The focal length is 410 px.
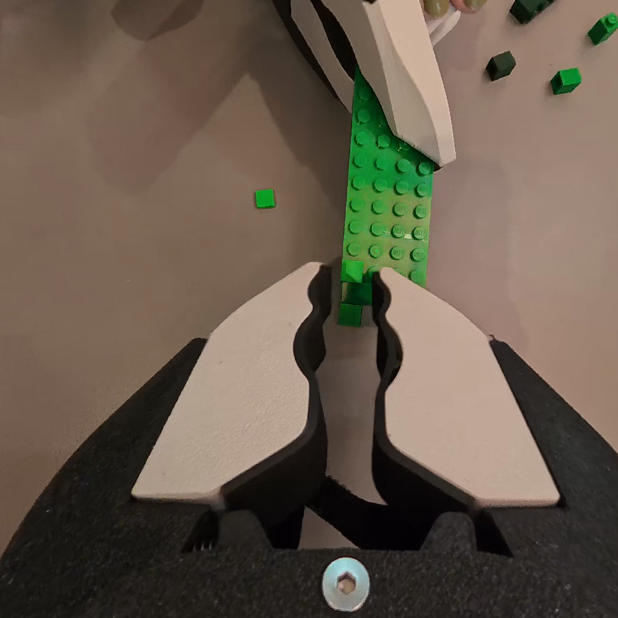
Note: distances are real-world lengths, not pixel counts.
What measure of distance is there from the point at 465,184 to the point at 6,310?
21.6 cm

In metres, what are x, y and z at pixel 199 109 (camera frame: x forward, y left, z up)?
(0.199, 0.050, 0.095)

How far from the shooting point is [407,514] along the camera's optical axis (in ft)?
0.237

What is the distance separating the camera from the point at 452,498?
0.062 meters

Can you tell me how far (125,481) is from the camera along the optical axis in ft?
0.225

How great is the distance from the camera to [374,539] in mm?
179

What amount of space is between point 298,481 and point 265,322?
4.0 centimetres

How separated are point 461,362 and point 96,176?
0.187 meters

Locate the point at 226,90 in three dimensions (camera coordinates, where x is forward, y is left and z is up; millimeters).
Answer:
(199, 37, 105)

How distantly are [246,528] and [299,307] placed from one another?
56mm

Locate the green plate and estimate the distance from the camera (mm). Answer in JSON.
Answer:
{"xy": [388, 199], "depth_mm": 149}

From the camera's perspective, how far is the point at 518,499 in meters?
0.060

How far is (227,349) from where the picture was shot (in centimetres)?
9.3

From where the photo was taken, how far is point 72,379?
0.192m

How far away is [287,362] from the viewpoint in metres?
0.089
